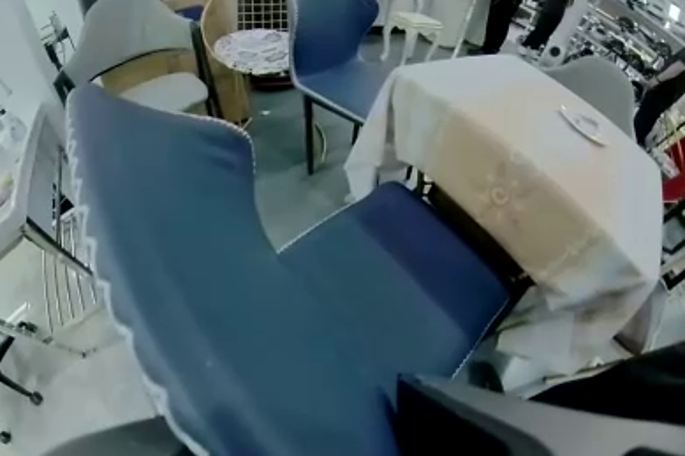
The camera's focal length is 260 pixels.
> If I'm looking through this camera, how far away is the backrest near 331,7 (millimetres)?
~710 mm
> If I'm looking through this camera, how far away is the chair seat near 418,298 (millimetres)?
~484 mm
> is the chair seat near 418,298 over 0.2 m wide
Yes
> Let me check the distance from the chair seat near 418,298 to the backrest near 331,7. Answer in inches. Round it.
~38 in
